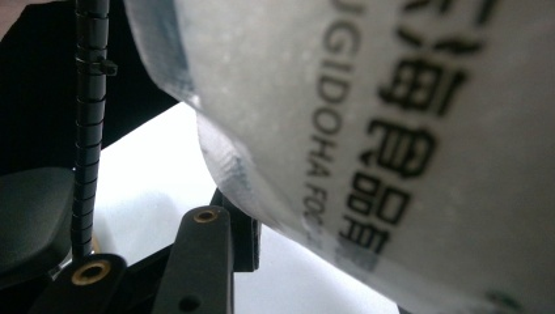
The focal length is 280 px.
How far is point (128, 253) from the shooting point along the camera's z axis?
24.4cm

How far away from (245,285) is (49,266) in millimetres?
119

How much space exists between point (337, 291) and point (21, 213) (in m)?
0.205

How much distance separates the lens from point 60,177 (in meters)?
0.198

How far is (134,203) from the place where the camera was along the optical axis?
0.280 meters

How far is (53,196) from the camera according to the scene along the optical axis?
18.5 cm

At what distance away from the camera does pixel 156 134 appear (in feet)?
1.147

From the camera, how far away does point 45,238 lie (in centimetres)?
16.2

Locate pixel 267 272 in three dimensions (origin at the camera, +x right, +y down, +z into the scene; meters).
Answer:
(-0.006, 0.083, 0.203)

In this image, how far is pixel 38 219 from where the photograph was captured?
0.172m

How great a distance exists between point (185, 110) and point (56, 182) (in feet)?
0.641

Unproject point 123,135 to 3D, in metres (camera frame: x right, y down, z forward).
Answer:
(-0.198, -0.029, 0.367)

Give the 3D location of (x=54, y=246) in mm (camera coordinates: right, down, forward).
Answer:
(-128, 51, 162)

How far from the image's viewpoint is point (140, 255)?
0.239 meters

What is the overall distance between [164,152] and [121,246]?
0.112 metres

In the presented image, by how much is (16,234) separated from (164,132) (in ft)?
0.654

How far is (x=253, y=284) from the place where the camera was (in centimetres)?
20.0
